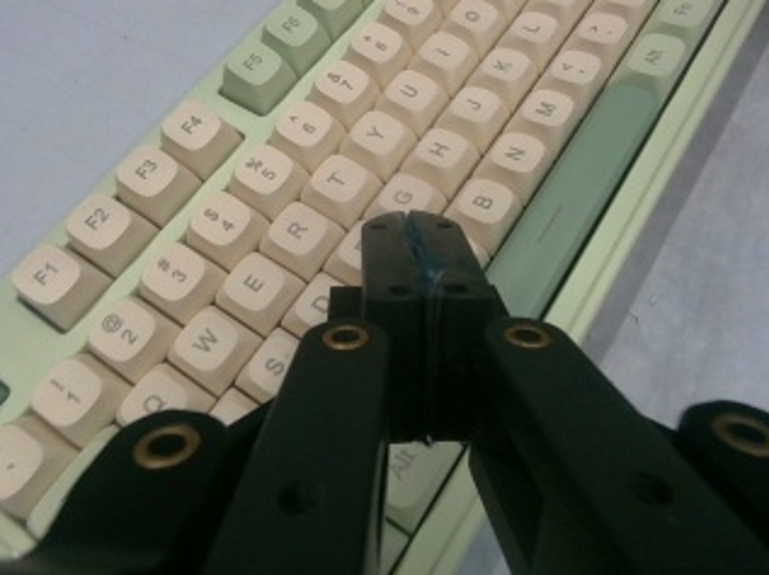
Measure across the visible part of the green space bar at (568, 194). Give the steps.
True size ≈ 1.7 cm
Edges: (544, 180), (601, 213)
Size in the image = √((601 − 544)² + (213 − 180)²) = 66 px
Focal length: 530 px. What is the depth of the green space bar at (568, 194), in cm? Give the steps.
Depth = focal length × true size ÷ size in the image = 530 × 1.7 ÷ 66 = 13.7 cm
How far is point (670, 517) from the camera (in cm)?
4.9
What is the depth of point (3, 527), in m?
0.120
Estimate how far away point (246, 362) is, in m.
0.132
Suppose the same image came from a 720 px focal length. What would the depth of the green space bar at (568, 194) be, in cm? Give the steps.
Depth = focal length × true size ÷ size in the image = 720 × 1.7 ÷ 66 = 18.5 cm
